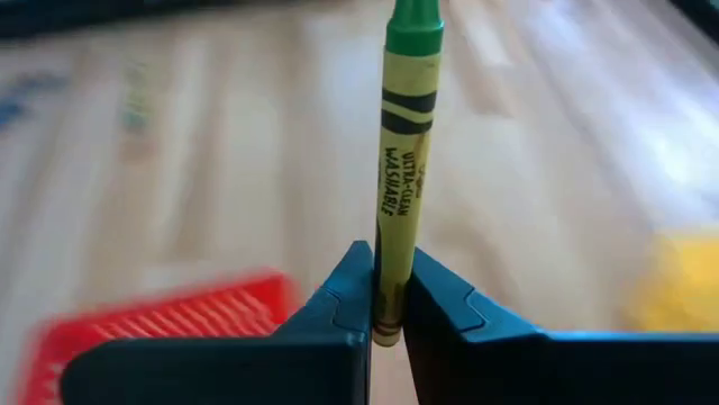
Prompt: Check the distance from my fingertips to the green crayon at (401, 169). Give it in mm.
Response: Around 50 mm, I'd say.

